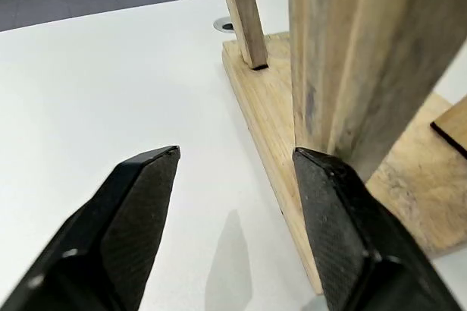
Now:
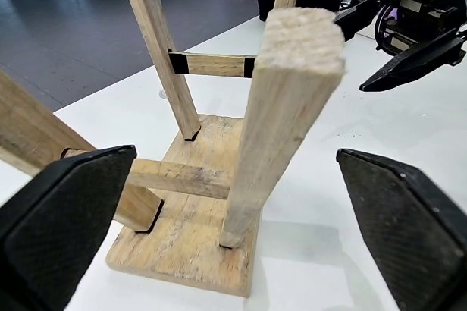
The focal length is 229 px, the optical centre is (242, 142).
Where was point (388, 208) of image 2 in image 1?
on the gripper
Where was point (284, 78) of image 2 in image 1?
moved
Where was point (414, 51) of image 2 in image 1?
out of view
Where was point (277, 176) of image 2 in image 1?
moved
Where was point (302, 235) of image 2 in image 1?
out of view
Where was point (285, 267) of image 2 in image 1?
out of view
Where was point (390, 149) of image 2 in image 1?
out of view
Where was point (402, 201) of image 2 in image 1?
on the gripper
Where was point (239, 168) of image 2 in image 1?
moved
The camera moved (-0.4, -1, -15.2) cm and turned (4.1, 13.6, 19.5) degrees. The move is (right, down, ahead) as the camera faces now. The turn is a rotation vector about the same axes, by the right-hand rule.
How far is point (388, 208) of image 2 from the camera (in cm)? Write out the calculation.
Match in image 1: it moves with the camera, so can't triangulate
Estimated depth ≈ 6.6 cm
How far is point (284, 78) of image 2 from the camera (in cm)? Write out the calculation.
Match in image 1: it moved, so can't triangulate
Estimated depth ≈ 4.7 cm
